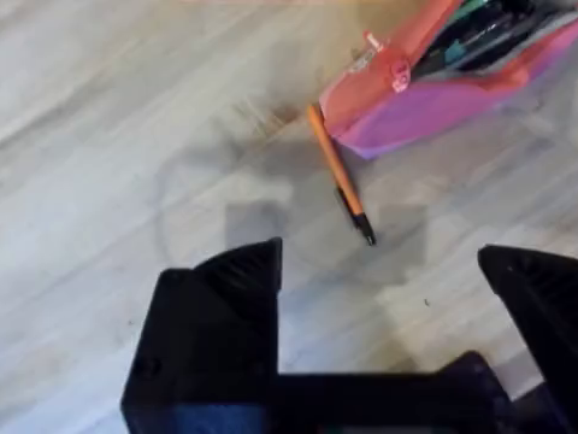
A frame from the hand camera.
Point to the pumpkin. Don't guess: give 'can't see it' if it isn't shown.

can't see it

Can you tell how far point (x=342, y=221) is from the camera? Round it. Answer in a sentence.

The depth is 0.43 m.

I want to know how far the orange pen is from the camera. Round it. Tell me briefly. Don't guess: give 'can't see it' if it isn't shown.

Around 0.42 m.

